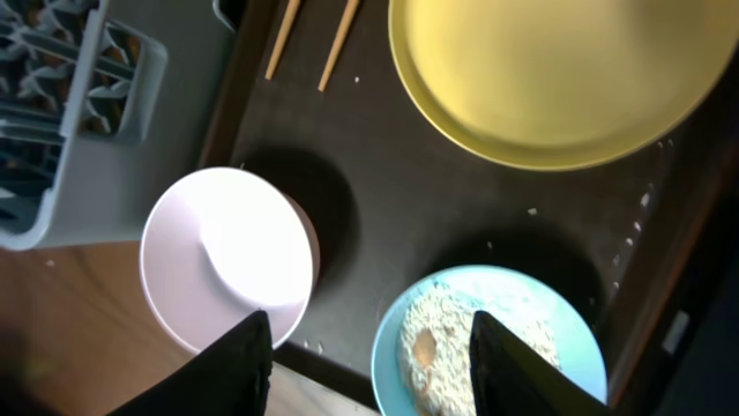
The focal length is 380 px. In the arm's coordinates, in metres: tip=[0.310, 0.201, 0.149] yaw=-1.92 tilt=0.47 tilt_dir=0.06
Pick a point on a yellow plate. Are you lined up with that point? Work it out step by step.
Yellow plate: pixel (552, 82)
Spot straight below the gripper: (414, 259)
Gap right in the image ≈ 0.083 m
Gap up in the image ≈ 0.111 m
Image right, in the arm's axes = (cos(yaw), sin(yaw)) = (cos(-1.92), sin(-1.92)) = (-0.342, -0.940)
Image up, in the arm's axes = (-sin(yaw), cos(yaw)) = (0.940, -0.342)
Move = gap right * image right + gap up * image up = 0.083 * (-0.342, -0.940) + 0.111 * (0.940, -0.342) = (0.076, -0.116) m
Target = tip + move = (0.310, 0.201) + (0.076, -0.116) = (0.386, 0.085) m
Distance to move = sqrt(0.076^2 + (-0.116)^2) = 0.139 m
Lined up (within 0.02 m)? 0.139 >= 0.02, so no
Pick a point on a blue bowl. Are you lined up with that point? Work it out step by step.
Blue bowl: pixel (489, 283)
Spot straight below the gripper: (414, 259)
Gap right in the image ≈ 0.047 m
Gap up in the image ≈ -0.013 m
Image right, in the arm's axes = (cos(yaw), sin(yaw)) = (cos(-1.92), sin(-1.92)) = (-0.342, -0.940)
Image up, in the arm's axes = (-sin(yaw), cos(yaw)) = (0.940, -0.342)
Move = gap right * image right + gap up * image up = 0.047 * (-0.342, -0.940) + (-0.013) * (0.940, -0.342) = (-0.028, -0.040) m
Target = tip + move = (0.310, 0.201) + (-0.028, -0.040) = (0.282, 0.161) m
Distance to move = sqrt((-0.028)^2 + (-0.040)^2) = 0.049 m
Lined up (within 0.02 m)? 0.049 >= 0.02, so no
